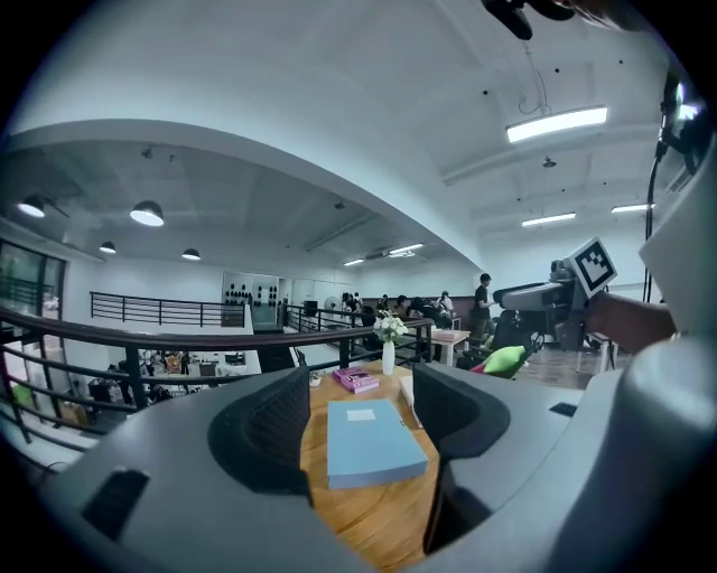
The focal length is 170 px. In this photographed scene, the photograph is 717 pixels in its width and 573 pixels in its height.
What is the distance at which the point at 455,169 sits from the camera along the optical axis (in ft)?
8.017

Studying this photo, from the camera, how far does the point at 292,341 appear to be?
92.2 centimetres

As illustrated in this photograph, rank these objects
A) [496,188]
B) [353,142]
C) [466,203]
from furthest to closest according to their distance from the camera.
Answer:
[466,203] → [496,188] → [353,142]

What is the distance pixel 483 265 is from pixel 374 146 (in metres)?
4.416

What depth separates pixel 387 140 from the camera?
1620mm

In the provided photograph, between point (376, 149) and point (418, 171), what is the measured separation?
2.830 feet

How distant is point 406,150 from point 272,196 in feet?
9.486

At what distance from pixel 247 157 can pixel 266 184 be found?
2.541m

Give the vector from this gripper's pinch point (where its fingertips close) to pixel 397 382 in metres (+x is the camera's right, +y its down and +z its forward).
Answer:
(0.200, 0.483, 0.728)

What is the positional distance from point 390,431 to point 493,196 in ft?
14.307

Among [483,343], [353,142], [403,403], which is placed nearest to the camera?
[403,403]

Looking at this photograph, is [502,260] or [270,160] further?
[502,260]

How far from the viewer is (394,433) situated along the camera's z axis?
1.256ft

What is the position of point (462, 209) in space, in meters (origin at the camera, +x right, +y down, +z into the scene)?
(2.288, -1.661, 3.246)

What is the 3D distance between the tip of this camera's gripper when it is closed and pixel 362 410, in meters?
0.550

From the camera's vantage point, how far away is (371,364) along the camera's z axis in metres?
1.116

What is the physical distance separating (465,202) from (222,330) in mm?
8008

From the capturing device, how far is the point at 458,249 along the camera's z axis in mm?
2724

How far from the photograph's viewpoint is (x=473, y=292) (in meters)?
4.490

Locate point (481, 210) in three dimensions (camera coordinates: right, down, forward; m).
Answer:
(2.958, -1.785, 3.395)

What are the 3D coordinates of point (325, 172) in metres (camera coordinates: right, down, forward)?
(-0.246, -0.817, 1.094)

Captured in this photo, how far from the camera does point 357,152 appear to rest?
129.1 centimetres

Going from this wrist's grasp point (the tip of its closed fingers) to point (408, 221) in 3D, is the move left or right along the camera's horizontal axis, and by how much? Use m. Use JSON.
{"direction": "right", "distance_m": 0.549}

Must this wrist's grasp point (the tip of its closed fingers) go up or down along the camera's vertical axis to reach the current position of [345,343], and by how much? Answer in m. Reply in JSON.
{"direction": "down", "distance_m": 0.372}

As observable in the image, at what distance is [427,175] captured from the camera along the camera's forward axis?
7.291 feet

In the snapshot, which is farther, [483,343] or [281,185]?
[281,185]
